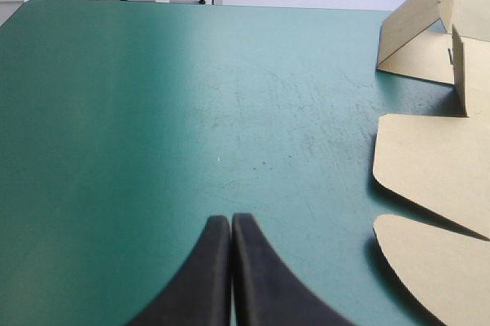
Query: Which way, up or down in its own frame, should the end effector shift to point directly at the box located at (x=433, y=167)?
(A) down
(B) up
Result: A
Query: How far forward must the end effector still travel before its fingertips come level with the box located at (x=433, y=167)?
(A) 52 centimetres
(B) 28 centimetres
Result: B
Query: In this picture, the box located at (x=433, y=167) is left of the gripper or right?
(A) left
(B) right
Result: B
